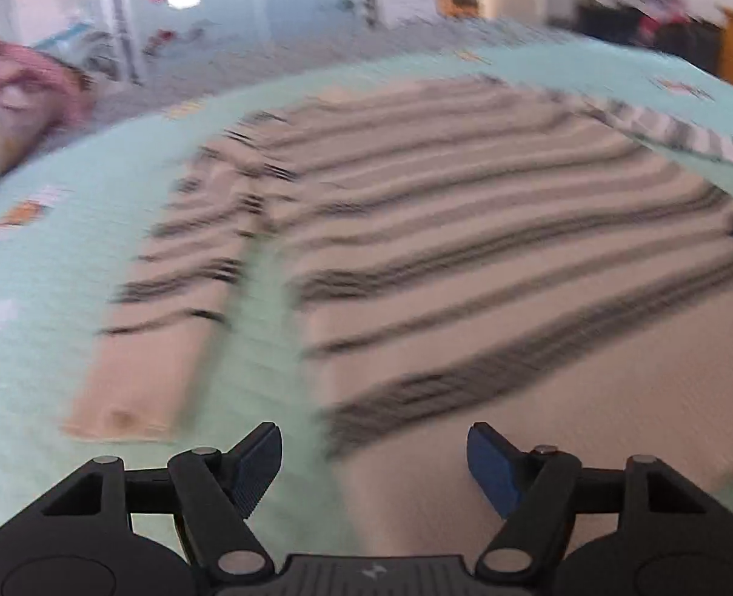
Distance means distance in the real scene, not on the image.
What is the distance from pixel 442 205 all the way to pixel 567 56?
2.767 feet

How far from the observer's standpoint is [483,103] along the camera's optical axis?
1.664 ft

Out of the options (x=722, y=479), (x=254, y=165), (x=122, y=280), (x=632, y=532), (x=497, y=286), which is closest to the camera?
(x=632, y=532)

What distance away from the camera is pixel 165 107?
0.879 m

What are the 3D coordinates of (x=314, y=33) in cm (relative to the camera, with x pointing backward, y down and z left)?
(-217.5, -146.3, 29.0)

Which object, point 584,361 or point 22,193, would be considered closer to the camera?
point 584,361

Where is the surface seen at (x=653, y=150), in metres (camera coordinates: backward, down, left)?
(-0.367, -0.151, -0.284)

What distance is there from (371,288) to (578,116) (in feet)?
1.199

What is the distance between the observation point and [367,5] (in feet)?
7.097

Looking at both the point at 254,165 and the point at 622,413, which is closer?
the point at 622,413

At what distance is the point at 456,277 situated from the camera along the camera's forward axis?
0.245 m

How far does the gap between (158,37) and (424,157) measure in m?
2.266

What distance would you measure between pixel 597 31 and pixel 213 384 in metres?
2.183

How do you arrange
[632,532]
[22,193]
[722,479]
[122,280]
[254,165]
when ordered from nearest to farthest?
[632,532]
[722,479]
[122,280]
[254,165]
[22,193]

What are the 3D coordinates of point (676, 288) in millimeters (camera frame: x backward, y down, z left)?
(-214, -8, -176)

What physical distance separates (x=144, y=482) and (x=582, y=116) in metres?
0.528

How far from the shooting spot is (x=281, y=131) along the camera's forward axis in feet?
1.623

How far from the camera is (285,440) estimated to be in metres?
0.193

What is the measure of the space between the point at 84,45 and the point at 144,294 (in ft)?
7.850

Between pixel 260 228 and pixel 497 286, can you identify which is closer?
pixel 497 286

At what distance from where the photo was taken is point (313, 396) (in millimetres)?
210

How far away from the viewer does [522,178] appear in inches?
13.27

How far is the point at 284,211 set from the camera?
33.7cm
